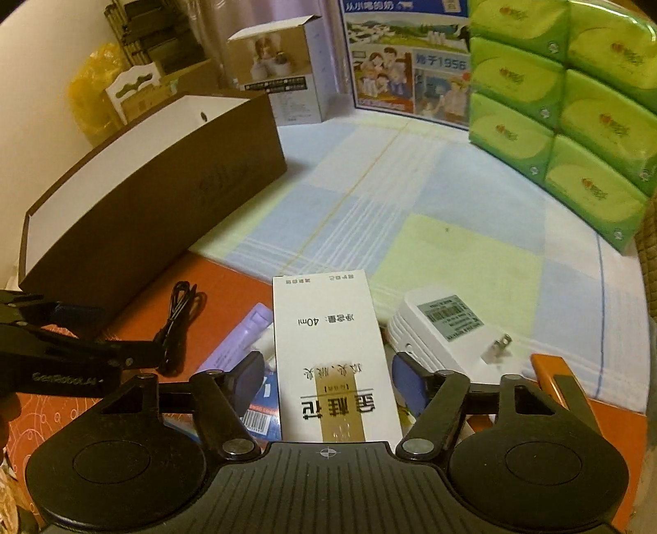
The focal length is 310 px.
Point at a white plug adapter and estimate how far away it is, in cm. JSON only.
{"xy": [444, 328], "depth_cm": 17.5}
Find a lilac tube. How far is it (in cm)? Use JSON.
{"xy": [238, 341], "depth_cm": 22.3}
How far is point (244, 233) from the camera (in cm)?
33.0
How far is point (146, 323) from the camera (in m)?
0.278
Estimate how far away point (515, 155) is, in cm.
31.3
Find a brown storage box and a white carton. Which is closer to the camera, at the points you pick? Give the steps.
Brown storage box: pixel (151, 205), depth: about 26.8 cm
White carton: pixel (328, 349), depth: about 16.0 cm
Depths: 16.0 < 26.8
Closer to the camera: white carton
